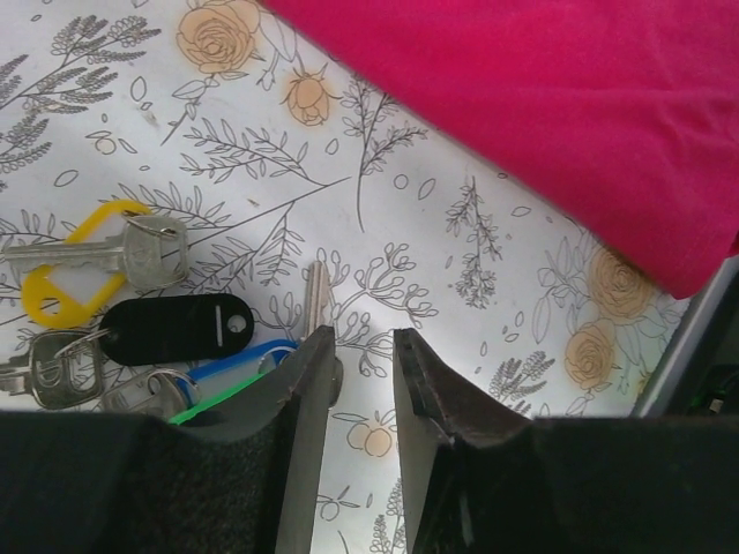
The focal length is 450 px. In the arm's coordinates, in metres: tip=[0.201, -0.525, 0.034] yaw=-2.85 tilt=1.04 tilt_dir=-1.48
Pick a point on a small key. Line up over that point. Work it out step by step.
Small key: pixel (132, 253)
Where the gripper would land: (344, 339)
Gap right in the image ~ -0.073 m
Gap up in the image ~ 0.027 m
Image right, in the arm's axes = (cos(yaw), sin(yaw)) = (cos(-2.85), sin(-2.85)) = (-0.958, -0.287)
Image up, in the arm's axes = (-sin(yaw), cos(yaw)) = (0.287, -0.958)
Move = gap right * image right + gap up * image up = -0.073 * (-0.958, -0.287) + 0.027 * (0.287, -0.958) = (0.078, -0.005) m
Target = tip + move = (0.201, -0.525) + (0.078, -0.005) = (0.279, -0.530) m
Distance to move = sqrt(0.078**2 + (-0.005)**2) = 0.078 m
Lined up before moving (within 0.02 m)? 0.078 >= 0.02, so no
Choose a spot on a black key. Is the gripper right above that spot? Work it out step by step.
Black key: pixel (168, 329)
Where the gripper would land: (344, 339)
Gap right in the image ~ -0.061 m
Gap up in the image ~ 0.003 m
Image right, in the arm's axes = (cos(yaw), sin(yaw)) = (cos(-2.85), sin(-2.85)) = (-0.958, -0.287)
Image up, in the arm's axes = (-sin(yaw), cos(yaw)) = (0.287, -0.958)
Move = gap right * image right + gap up * image up = -0.061 * (-0.958, -0.287) + 0.003 * (0.287, -0.958) = (0.059, 0.015) m
Target = tip + move = (0.201, -0.525) + (0.059, 0.015) = (0.260, -0.510) m
Distance to move = sqrt(0.059**2 + 0.015**2) = 0.061 m
Lined up (within 0.02 m)? 0.061 >= 0.02, so no
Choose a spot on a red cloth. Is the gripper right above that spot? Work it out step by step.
Red cloth: pixel (604, 100)
Where the gripper would land: (344, 339)
Gap right in the image ~ 0.106 m
Gap up in the image ~ 0.101 m
Image right, in the arm's axes = (cos(yaw), sin(yaw)) = (cos(-2.85), sin(-2.85)) = (-0.958, -0.287)
Image up, in the arm's axes = (-sin(yaw), cos(yaw)) = (0.287, -0.958)
Move = gap right * image right + gap up * image up = 0.106 * (-0.958, -0.287) + 0.101 * (0.287, -0.958) = (-0.073, -0.127) m
Target = tip + move = (0.201, -0.525) + (-0.073, -0.127) = (0.128, -0.652) m
Distance to move = sqrt((-0.073)**2 + (-0.127)**2) = 0.146 m
Lined up (within 0.02 m)? 0.146 >= 0.02, so no
